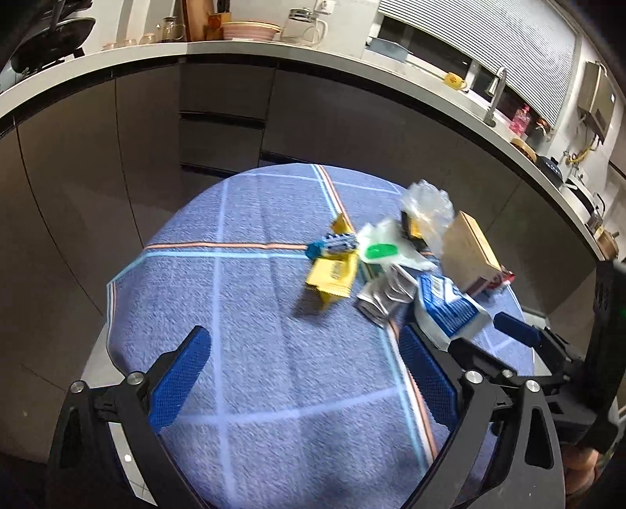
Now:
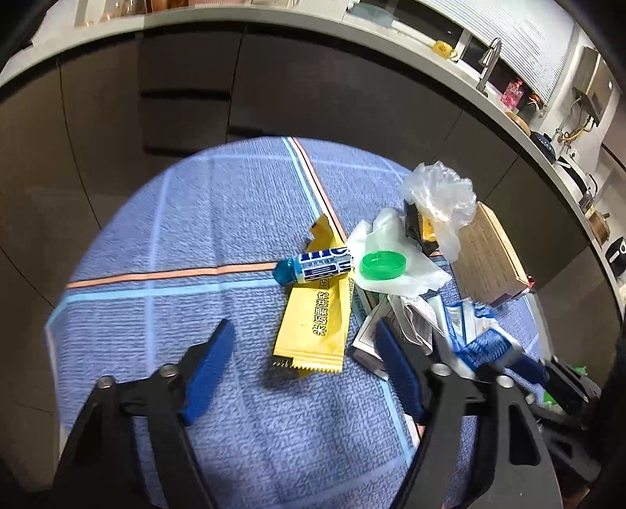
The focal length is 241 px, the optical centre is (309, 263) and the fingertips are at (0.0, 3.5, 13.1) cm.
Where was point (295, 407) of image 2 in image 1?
[315, 332]
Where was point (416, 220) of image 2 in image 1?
[406, 222]
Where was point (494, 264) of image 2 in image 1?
[469, 253]
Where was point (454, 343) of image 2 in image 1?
[427, 304]
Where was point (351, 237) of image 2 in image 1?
[359, 233]
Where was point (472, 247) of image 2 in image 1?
[452, 242]
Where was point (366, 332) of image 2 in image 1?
[367, 290]
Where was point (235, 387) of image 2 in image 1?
[275, 315]
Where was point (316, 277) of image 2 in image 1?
[334, 252]
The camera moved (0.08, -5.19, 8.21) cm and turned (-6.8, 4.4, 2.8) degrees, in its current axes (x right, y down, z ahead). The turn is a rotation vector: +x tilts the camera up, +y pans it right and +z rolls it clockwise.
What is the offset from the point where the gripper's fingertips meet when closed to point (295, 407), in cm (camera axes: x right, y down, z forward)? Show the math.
In image 1: (315, 332)
Lens distortion: too large to triangulate
Depth ≈ 12.9 cm
Right of the camera ≈ -0.8 cm
Down from the camera ≈ 8.8 cm
Offset = (right, down, depth) − fingertips = (-0.8, 8.8, 12.9) − (0.0, 3.5, 13.1) = (-0.8, 5.3, -0.2) cm
Between the fingers? no
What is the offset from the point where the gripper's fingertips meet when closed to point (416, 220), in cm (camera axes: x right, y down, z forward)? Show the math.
In image 1: (406, 222)
Lens distortion: small
With the camera's turn undone = (406, 222) rotated by (6.8, -4.4, -2.8) degrees = (385, 189)
Parallax in x = 385 − 416 = -31 px
Pixels from centre = 385 − 309 = 76 px
Depth = (focal length × move right − pixels from centre × move ahead) / parallax = (241 × 0.08 − 76 × 8.21) / (-31) = (19.28 − 623.96) / (-31) = -604.68 / (-31) = 19.5 cm
Right of the camera ≈ 9.5 cm
Down from the camera ≈ -3.7 cm
Offset = (right, down, depth) − fingertips = (9.5, -3.7, 19.5) − (0.0, 3.5, 13.1) = (9.5, -7.2, 6.4) cm
Between the fingers? no
